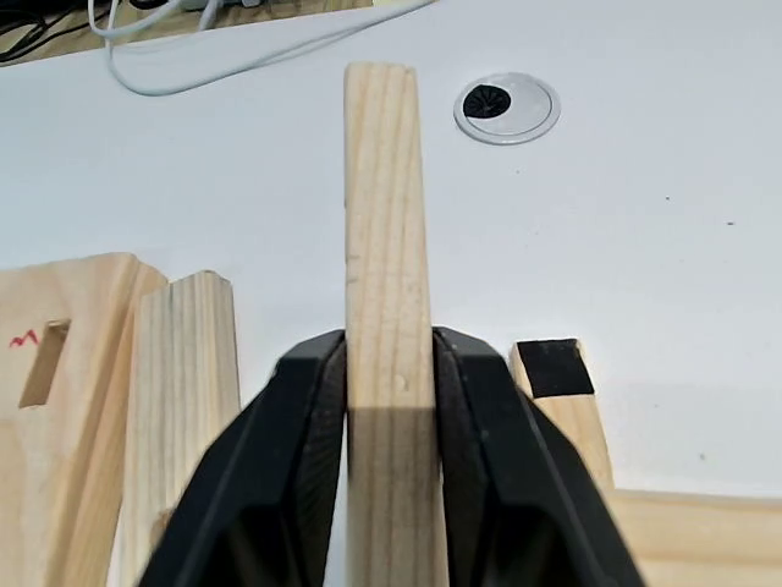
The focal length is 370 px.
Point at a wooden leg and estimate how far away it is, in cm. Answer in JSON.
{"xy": [381, 184], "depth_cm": 11.0}
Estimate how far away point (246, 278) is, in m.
0.186
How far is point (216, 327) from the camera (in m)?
0.154
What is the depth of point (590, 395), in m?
0.133
